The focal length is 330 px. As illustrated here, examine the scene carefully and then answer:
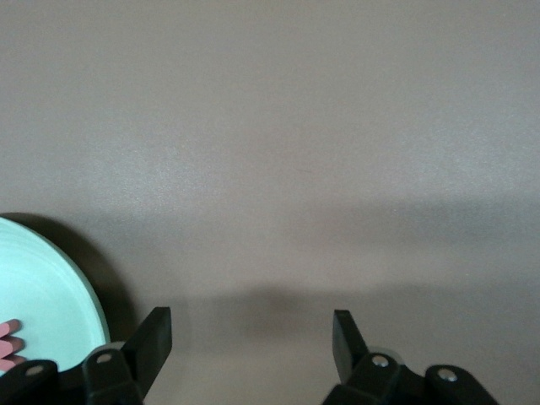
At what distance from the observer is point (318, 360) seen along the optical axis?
0.735 ft

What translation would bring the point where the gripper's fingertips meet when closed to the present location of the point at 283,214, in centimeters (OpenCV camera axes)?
(1.8, -5.6, 6.0)

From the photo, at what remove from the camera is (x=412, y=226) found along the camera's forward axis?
21.8cm

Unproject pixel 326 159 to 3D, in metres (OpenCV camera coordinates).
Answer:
(0.036, -0.032, 0.221)

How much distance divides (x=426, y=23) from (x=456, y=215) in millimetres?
130

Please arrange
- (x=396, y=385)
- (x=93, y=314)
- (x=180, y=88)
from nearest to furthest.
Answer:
(x=396, y=385) → (x=93, y=314) → (x=180, y=88)

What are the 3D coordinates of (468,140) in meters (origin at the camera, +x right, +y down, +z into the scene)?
(0.130, -0.043, 0.215)

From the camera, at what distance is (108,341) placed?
21.0 cm

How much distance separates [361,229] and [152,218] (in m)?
0.145

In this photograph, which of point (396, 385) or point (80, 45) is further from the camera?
point (80, 45)

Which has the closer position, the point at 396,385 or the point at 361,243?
the point at 396,385

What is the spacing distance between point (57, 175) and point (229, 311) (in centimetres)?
15.7

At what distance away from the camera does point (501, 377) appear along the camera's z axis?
0.216 metres

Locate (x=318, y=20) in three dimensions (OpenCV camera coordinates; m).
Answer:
(0.031, -0.126, 0.220)

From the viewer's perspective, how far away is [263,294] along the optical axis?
0.226 metres

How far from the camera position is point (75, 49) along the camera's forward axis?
23.2 centimetres

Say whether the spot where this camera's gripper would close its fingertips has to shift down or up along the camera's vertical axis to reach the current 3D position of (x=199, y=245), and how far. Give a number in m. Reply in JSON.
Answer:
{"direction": "up", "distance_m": 0.035}

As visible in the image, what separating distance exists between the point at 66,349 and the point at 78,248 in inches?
2.86

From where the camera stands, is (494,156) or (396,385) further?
(494,156)

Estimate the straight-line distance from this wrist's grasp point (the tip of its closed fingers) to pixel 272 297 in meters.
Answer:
0.062

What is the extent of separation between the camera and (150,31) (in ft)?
0.749

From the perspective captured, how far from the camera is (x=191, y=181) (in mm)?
228

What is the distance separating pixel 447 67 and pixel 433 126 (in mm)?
40

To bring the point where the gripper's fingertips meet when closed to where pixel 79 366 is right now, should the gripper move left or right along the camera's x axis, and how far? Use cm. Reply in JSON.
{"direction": "left", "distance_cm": 5.7}

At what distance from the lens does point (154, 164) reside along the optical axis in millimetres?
230

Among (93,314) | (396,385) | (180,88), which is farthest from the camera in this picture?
(180,88)

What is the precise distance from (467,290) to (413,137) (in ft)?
0.356
